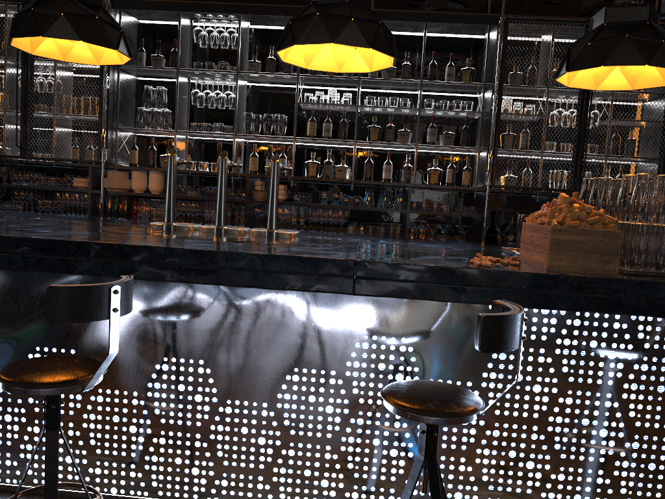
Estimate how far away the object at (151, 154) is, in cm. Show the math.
Opposite edges: (152, 137), (151, 168)
Actual size ≈ 29.7 cm
Size in pixels = √((152 − 151)² + (168 − 137)²) = 31 px
Focal length ≈ 580 px
Depth = focal length × actual size / size in pixels = 580 × 29.7 / 31 = 555.7 cm
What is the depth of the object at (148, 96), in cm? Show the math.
Opposite edges: (148, 85), (148, 108)
Actual size ≈ 22.1 cm
Size in pixels = 108 − 85 = 23 px
Depth = focal length × actual size / size in pixels = 580 × 22.1 / 23 = 557.3 cm
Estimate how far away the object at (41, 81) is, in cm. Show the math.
Opposite edges: (42, 72), (39, 92)
Actual size ≈ 19.8 cm
Size in pixels = √((42 − 39)² + (92 − 72)²) = 20 px
Depth = focal length × actual size / size in pixels = 580 × 19.8 / 20 = 574.2 cm
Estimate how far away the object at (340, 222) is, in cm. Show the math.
Opposite edges: (341, 209), (341, 233)
Actual size ≈ 21.9 cm
Size in pixels = 233 − 209 = 24 px
Depth = focal length × actual size / size in pixels = 580 × 21.9 / 24 = 529.2 cm
